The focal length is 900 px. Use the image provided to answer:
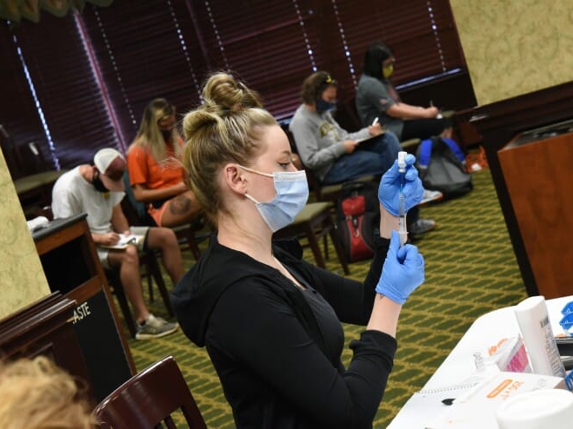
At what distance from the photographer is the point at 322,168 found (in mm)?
6405

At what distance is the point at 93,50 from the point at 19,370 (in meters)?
9.35

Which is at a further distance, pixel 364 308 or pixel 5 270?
pixel 5 270

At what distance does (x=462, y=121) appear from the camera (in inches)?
363

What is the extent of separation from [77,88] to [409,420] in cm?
857

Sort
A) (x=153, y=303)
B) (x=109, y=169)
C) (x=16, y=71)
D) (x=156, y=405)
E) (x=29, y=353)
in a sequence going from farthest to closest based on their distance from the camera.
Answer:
(x=16, y=71) > (x=153, y=303) > (x=109, y=169) > (x=29, y=353) > (x=156, y=405)

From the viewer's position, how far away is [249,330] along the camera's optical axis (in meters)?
1.77

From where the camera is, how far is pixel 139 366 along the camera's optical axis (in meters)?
5.20

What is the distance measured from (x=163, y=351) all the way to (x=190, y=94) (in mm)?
5035

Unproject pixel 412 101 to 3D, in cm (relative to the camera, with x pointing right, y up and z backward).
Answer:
(131, 118, -941)

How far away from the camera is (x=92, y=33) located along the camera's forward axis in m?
9.77

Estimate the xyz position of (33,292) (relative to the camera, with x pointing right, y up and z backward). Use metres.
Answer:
(-0.93, -0.29, -3.32)

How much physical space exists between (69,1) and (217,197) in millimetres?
7832

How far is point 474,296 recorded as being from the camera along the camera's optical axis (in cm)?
468

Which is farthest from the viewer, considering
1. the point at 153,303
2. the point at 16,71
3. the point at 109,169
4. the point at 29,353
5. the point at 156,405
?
the point at 16,71

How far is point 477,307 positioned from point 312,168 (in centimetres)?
218

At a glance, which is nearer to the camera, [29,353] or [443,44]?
[29,353]

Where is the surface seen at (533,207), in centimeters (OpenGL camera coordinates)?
(103, 3, -375)

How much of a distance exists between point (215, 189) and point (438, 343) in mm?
2365

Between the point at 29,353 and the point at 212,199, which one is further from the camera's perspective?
the point at 29,353

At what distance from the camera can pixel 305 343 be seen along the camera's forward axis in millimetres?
1768

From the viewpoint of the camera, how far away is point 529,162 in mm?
3703

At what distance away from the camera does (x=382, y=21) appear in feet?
31.3
